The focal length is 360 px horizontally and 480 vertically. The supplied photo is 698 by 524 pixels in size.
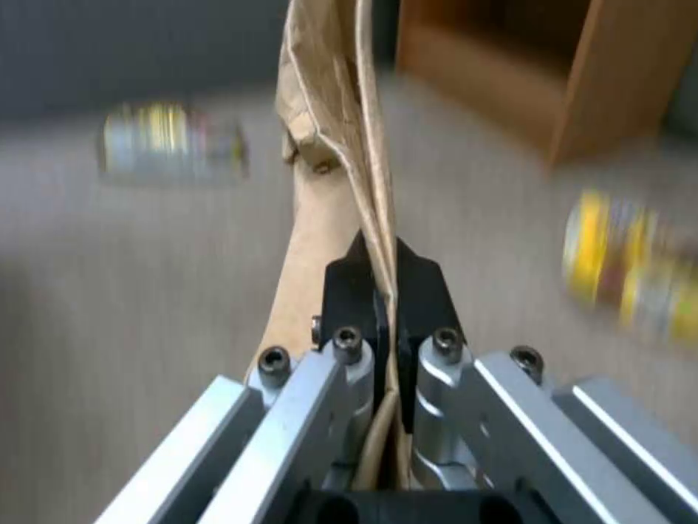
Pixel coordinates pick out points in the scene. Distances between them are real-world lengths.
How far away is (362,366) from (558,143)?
19.76 inches

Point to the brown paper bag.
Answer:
(326, 106)

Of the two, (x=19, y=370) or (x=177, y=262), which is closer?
(x=19, y=370)

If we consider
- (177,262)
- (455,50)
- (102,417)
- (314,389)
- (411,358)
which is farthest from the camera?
(455,50)

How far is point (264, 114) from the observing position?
2.004ft

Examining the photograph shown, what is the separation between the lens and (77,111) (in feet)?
1.86

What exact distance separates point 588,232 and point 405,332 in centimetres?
28.6

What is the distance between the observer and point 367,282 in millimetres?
114

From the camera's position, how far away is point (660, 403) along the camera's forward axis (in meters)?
0.26

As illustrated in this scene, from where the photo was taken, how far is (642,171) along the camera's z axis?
50.4 centimetres

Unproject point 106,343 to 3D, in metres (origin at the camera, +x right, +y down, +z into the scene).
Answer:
(-0.204, 0.051, 0.301)

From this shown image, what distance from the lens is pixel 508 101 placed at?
540 mm

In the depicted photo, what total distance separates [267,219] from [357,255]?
0.31 meters

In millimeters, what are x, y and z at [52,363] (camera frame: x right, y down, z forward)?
(-242, 62, 291)

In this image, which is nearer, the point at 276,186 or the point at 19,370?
the point at 19,370

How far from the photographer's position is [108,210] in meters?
0.42

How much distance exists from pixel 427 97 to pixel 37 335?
603 mm

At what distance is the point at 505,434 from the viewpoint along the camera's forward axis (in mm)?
72
